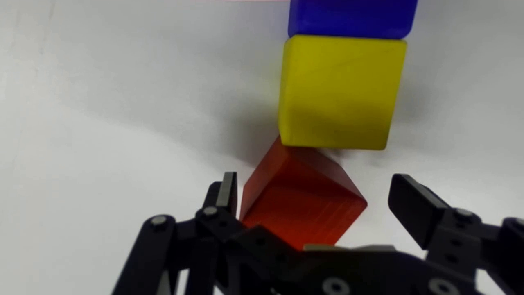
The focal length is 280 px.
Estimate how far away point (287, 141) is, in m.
0.133
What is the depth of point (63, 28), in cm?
16.6
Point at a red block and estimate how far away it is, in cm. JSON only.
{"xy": [303, 200], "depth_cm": 14.2}
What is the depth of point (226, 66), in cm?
17.1
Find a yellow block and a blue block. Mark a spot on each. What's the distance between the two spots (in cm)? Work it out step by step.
Yellow block: at (341, 71), depth ~ 12.2 cm
Blue block: at (366, 19), depth ~ 11.7 cm
Difference in the image plane ~ 2.2 cm
Depth difference = 12.2 - 11.7 = 0.5 cm
Total distance = sqrt(difference in the image plane**2 + depth difference**2) = sqrt(2.2**2 + 0.5**2) = 2.3 cm
